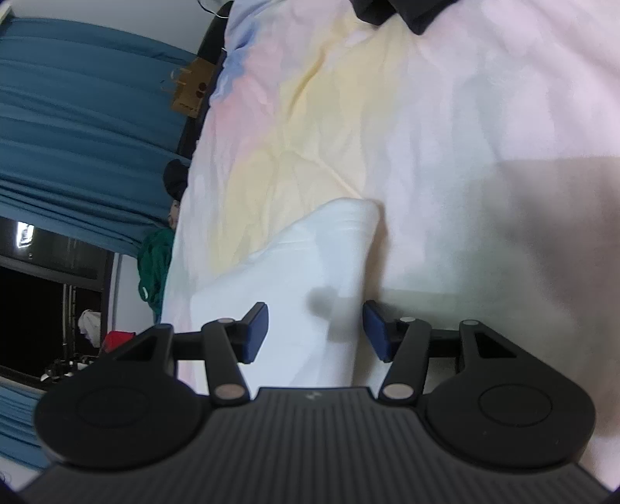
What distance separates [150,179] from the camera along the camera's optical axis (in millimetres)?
1510

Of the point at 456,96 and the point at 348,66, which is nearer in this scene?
the point at 456,96

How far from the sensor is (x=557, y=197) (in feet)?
0.311

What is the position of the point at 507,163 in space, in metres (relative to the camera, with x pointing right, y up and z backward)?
(0.096, 0.041, -0.117)

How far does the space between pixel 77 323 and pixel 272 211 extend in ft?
7.994

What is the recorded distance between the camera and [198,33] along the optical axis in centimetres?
135.3

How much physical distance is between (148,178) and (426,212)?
1.766 meters

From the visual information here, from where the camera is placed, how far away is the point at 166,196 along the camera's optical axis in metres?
1.576

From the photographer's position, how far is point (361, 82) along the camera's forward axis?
0.719ft

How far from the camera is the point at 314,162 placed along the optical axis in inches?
10.06

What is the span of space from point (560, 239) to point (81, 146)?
6.427ft

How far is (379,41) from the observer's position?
20.4 cm

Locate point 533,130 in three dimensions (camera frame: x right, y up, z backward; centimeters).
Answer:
(10.8, 5.6, -10.4)

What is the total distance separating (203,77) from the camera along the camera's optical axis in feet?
4.432

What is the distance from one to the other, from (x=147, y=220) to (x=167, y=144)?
48.9cm

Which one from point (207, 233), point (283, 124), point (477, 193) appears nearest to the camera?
point (477, 193)

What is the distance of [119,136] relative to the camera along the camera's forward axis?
4.417 ft

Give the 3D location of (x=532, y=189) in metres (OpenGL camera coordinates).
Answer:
(0.102, 0.026, -0.106)

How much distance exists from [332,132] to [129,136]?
1.715 metres

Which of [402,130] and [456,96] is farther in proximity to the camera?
[402,130]

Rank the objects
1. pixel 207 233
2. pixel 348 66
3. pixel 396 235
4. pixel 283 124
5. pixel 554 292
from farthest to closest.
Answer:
pixel 207 233 → pixel 283 124 → pixel 348 66 → pixel 396 235 → pixel 554 292

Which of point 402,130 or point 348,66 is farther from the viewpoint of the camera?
point 348,66

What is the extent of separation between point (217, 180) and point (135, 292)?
1501mm
